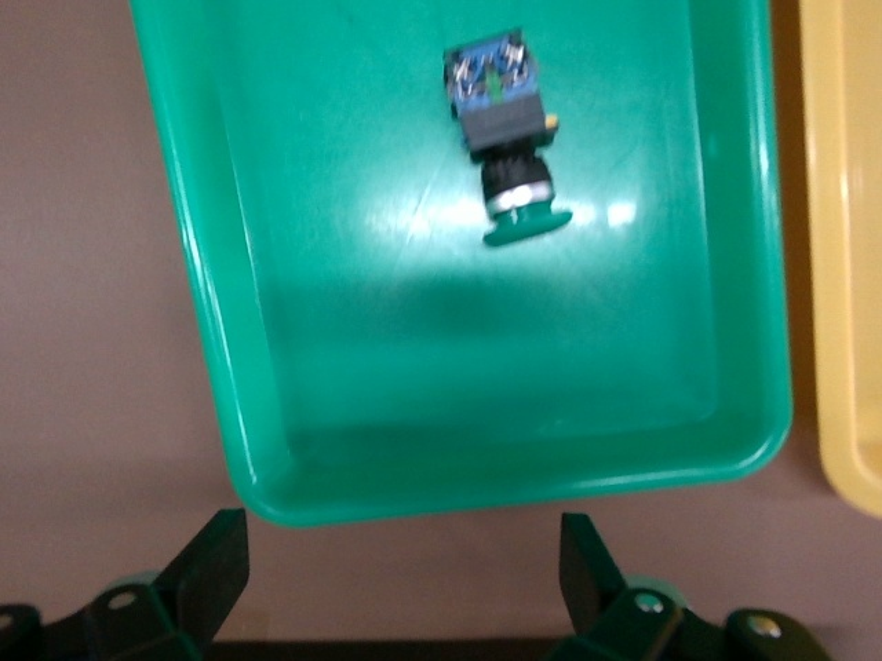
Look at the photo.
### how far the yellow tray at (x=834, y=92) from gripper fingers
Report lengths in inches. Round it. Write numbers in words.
Nine inches

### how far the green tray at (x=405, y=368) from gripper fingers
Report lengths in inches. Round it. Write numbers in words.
Four inches

